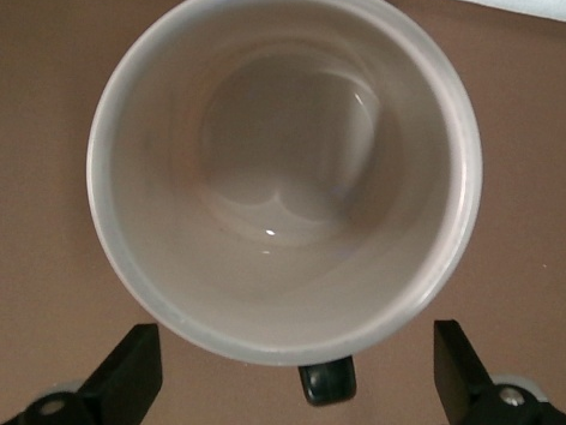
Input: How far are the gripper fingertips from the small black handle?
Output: 2.7 cm
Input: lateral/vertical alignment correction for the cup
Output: 0.8 cm left, 5.6 cm up
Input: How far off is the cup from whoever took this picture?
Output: 19.8 cm
